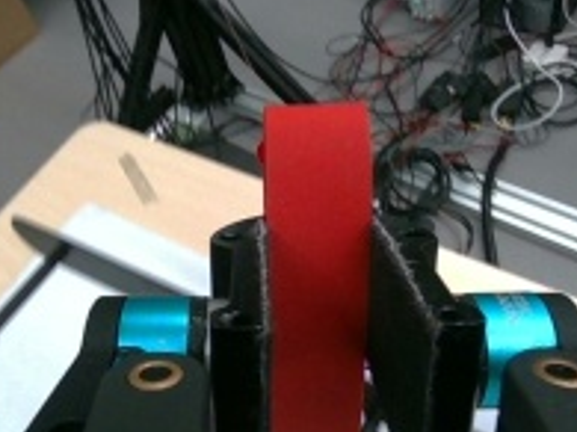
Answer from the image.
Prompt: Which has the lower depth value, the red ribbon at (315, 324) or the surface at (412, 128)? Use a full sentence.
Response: Weighing the red ribbon at (315, 324) against the surface at (412, 128) for camera distance, the nearer is the red ribbon at (315, 324).

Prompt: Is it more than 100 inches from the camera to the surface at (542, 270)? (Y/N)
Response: N

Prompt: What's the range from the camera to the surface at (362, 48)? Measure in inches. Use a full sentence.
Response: The range from the camera to the surface at (362, 48) is 59.0 inches.

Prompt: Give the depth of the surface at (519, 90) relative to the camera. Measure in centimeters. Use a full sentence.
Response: The range from the camera to the surface at (519, 90) is 129.4 centimeters.

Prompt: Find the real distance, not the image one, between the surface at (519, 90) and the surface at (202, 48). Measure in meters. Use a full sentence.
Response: A string stretched from the surface at (519, 90) to the surface at (202, 48) would measure 0.639 meters.

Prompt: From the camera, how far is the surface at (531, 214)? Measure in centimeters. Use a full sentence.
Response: Seen from the camera, the surface at (531, 214) lies at a depth of 114.7 centimeters.

